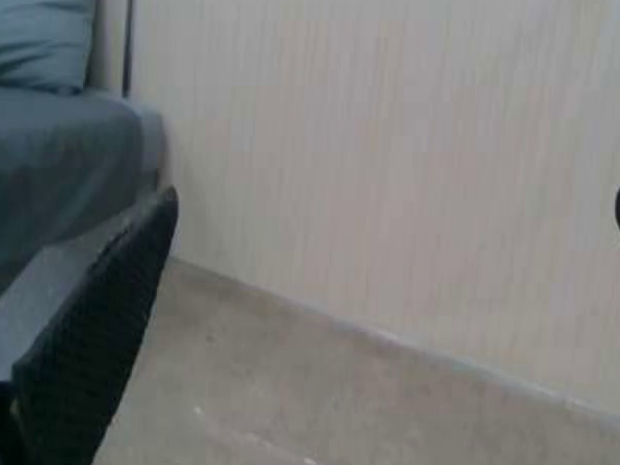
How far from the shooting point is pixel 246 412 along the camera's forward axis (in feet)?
2.79

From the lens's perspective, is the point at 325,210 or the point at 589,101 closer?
the point at 589,101

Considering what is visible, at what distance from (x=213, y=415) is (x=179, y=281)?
1.420 feet

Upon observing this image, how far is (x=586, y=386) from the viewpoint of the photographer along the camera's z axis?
3.237 ft

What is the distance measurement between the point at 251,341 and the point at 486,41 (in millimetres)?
650

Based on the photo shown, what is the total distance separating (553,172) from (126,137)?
0.89m

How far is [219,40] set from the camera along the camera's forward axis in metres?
1.17

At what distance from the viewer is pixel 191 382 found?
904 mm

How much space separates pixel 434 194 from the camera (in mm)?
1037

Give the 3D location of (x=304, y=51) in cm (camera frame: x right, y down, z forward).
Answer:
(-1.0, -29.8, 108.9)

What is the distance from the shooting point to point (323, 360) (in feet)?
3.35

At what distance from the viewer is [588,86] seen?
0.88 metres

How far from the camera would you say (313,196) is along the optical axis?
1.15 metres

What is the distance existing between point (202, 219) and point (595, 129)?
90.0cm

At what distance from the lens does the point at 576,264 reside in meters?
0.95

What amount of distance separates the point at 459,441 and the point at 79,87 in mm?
985

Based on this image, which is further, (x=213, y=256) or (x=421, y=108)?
(x=213, y=256)

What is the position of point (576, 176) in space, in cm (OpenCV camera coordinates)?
(51.4, -8.0, 91.9)

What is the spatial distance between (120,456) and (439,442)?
0.49 m

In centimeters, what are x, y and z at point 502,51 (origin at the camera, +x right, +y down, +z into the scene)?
(37.4, -26.3, 92.7)
